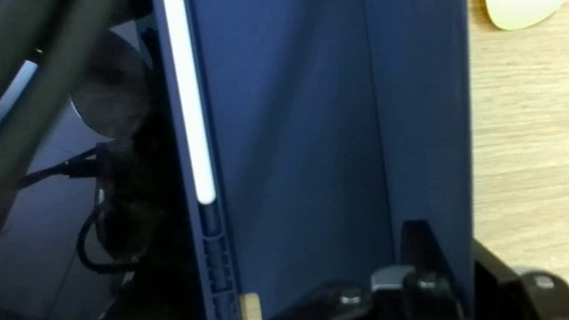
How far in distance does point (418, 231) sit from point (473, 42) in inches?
5.80

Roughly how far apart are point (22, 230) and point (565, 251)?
10.06 inches

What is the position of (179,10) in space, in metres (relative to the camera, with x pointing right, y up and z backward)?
(-0.041, 0.059, -0.230)

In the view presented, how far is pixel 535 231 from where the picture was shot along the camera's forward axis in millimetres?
274

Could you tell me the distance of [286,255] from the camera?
23.4 centimetres

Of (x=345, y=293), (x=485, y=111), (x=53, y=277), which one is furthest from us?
(x=485, y=111)

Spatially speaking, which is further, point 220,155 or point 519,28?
point 519,28

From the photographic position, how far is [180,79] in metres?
0.231

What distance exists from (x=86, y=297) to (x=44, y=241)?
0.027 metres

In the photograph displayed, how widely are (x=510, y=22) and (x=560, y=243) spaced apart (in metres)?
0.117

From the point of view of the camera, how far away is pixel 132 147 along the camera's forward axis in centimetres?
22.9

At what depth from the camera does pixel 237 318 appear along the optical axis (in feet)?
0.764

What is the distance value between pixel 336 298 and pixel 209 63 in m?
0.142

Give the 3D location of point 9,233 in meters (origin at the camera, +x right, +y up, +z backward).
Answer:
(-0.104, -0.028, -0.219)

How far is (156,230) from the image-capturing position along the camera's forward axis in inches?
9.04

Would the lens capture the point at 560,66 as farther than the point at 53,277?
Yes

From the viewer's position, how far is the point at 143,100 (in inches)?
9.05

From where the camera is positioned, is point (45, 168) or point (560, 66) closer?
point (45, 168)

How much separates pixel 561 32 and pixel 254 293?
0.204 meters

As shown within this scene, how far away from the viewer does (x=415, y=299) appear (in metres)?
0.117

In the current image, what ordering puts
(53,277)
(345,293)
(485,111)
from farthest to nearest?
(485,111)
(53,277)
(345,293)

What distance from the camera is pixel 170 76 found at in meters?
0.232

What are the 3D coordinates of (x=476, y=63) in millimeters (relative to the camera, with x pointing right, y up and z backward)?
(95, 48, -269)
